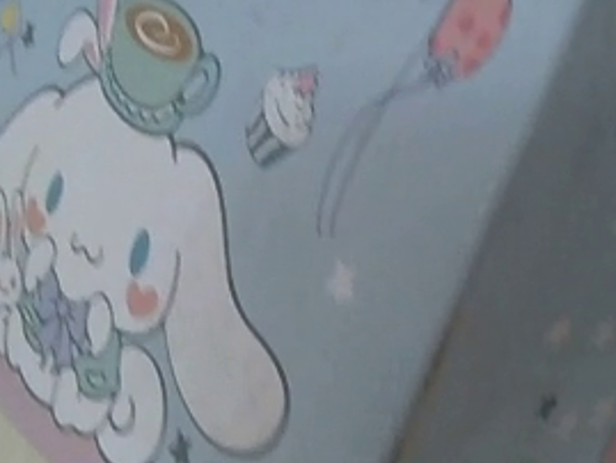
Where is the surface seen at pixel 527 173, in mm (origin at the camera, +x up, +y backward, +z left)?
(7, -111, -27)

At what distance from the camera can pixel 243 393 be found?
134 mm

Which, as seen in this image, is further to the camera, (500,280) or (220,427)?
(220,427)

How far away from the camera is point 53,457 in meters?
0.169

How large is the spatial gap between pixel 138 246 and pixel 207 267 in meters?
0.020

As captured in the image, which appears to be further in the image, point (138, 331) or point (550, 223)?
point (138, 331)

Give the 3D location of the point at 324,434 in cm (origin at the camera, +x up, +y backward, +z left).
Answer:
(-2.8, -12.1, -0.2)

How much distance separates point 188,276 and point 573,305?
0.062 metres

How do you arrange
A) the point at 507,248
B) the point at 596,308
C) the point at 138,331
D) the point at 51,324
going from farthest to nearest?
the point at 51,324 > the point at 138,331 > the point at 596,308 > the point at 507,248

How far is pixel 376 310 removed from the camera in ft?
0.389

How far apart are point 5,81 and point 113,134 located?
5.0cm

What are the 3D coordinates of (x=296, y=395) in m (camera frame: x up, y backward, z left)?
(-0.023, -0.126, 0.002)

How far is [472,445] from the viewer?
0.126 metres

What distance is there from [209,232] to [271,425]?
35 mm

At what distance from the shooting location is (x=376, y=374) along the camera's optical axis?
0.117m

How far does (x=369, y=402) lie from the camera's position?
0.117 meters

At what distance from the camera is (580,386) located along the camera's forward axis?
0.141 m

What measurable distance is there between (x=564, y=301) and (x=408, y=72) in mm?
39

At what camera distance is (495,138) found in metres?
0.111

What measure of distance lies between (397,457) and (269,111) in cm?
5.8

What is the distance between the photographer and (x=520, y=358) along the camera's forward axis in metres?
0.126

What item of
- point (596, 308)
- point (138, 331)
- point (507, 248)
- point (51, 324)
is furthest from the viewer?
point (51, 324)

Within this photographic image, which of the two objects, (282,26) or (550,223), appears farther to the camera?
(282,26)
